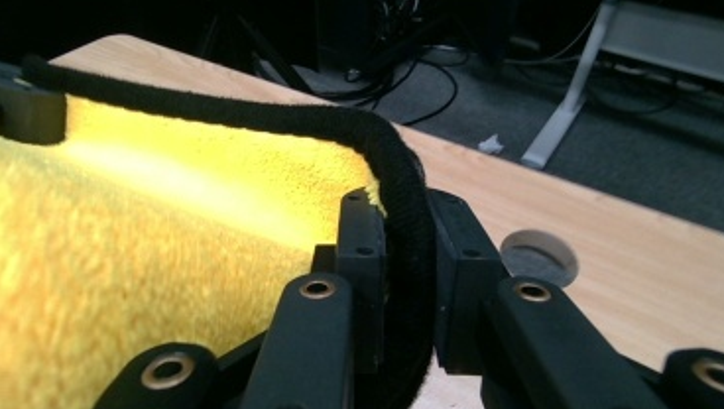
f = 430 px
Checking: how far is pixel x=673, y=390 from my camera right now? about 2.1 inches
Quick one: depth of pixel x=545, y=154? about 50.1 inches
Find the depth of pixel x=126, y=172. about 6.3 inches
what depth is pixel x=642, y=4 at about 47.0 inches
How far apart are pixel x=642, y=4 and pixel x=673, y=390 in real space, point to point? about 58.4 inches
